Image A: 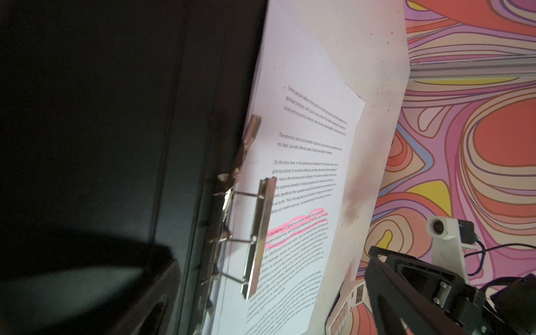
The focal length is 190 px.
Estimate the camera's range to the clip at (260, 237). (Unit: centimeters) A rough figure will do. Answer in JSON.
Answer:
{"answer_cm": 11}
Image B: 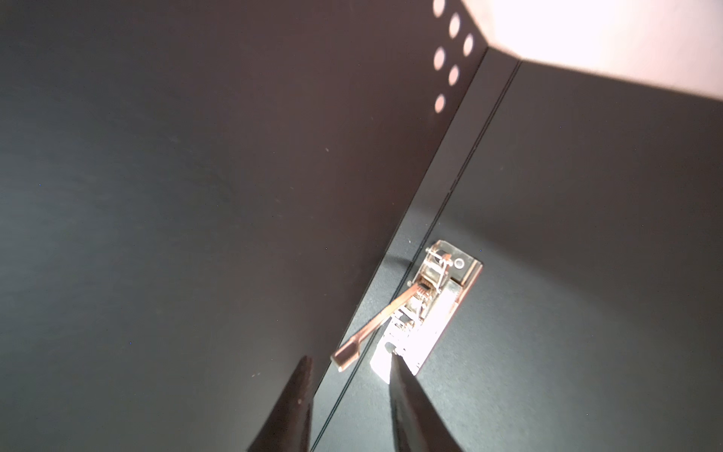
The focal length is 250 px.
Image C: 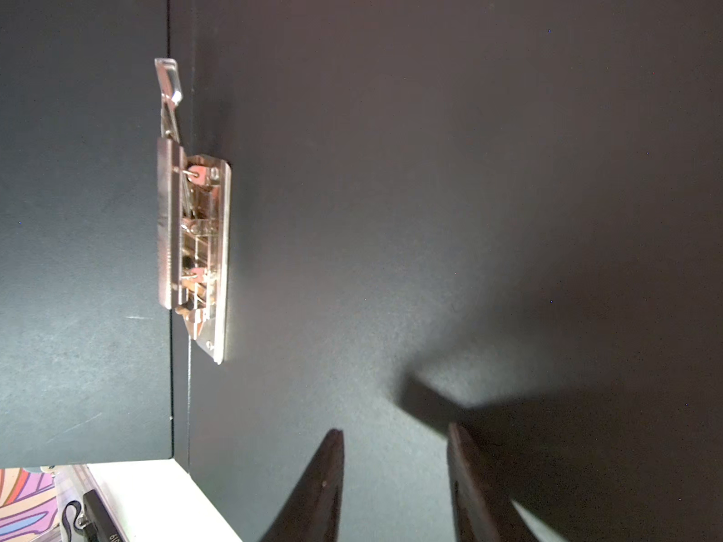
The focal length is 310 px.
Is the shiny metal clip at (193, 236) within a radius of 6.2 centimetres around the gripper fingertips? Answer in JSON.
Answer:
{"answer": false}
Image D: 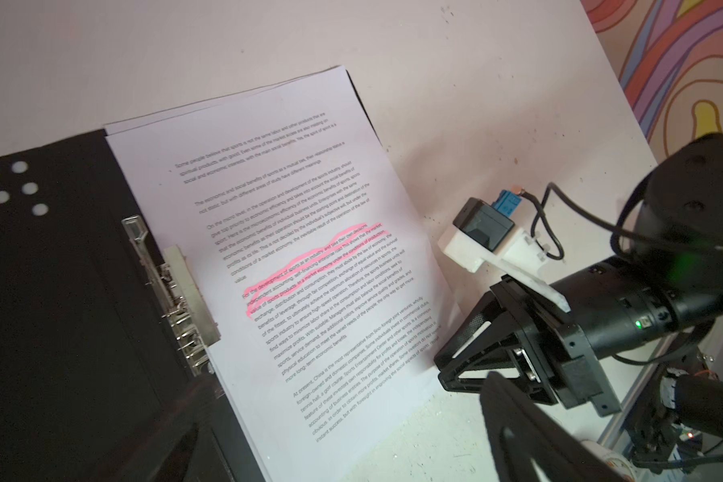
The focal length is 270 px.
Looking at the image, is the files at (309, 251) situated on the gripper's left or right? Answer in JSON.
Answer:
{"answer": "left"}
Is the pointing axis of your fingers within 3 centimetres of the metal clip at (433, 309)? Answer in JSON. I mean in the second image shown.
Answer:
{"answer": false}
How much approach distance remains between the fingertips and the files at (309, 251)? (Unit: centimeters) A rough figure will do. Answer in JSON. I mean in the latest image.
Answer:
{"answer_cm": 15}
